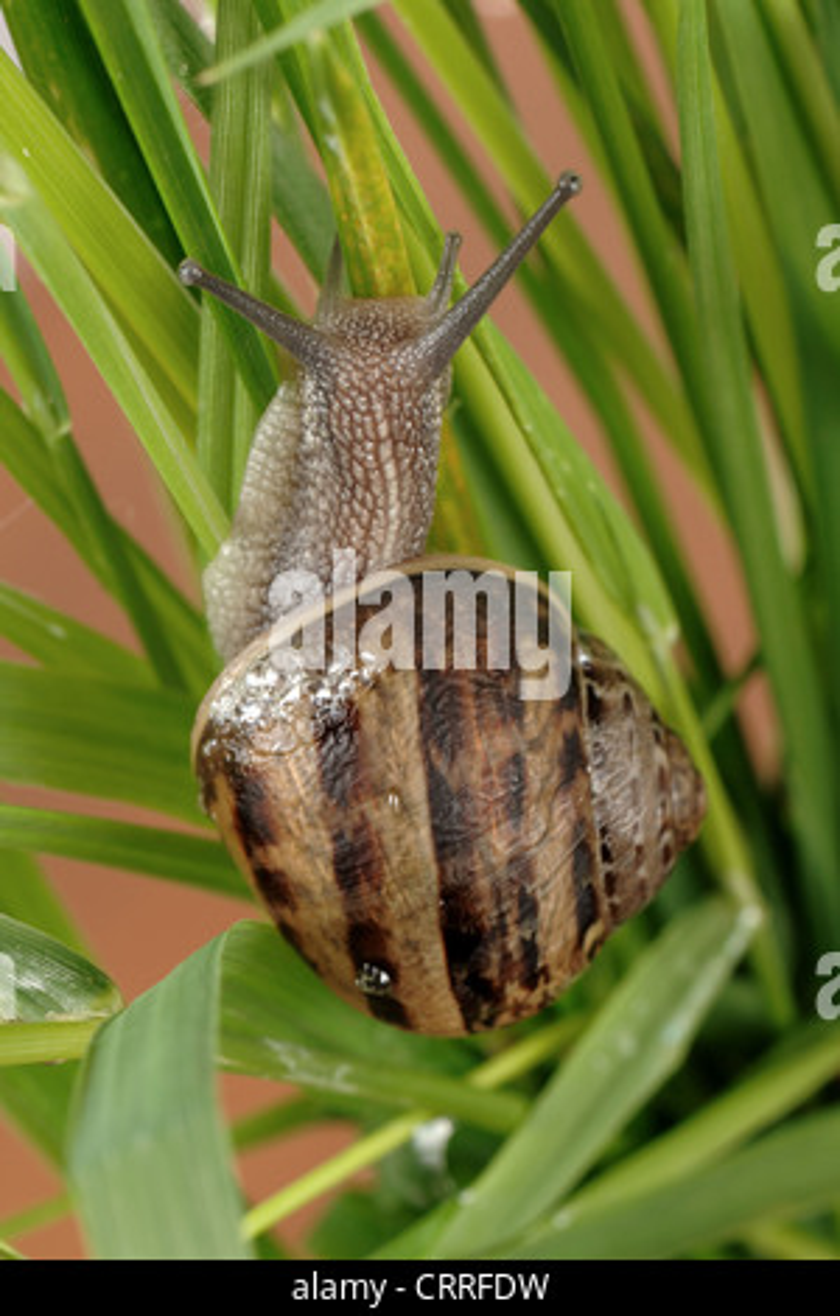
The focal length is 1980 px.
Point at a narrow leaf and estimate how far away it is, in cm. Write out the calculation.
Pixel: (158, 1129)
Endpoints: (149, 1258), (180, 964)
Apparent size = √((180 - 149)² + (1258 - 964)²) = 296 px
Real size ≈ 1.6 cm
Distance from the camera = focal length · real size / apparent size = 1980 · 1.6 / 296 = 10.7 cm
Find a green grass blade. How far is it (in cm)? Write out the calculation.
Pixel: (603, 1079)
Endpoints: (463, 1255), (732, 914)
Apparent size = √((732 - 463)² + (1255 - 914)²) = 434 px
Real size ≈ 3.1 cm
Distance from the camera = focal length · real size / apparent size = 1980 · 3.1 / 434 = 14.1 cm
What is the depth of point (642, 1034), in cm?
14.6
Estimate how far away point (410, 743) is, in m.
0.135
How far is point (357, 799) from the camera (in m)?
0.135
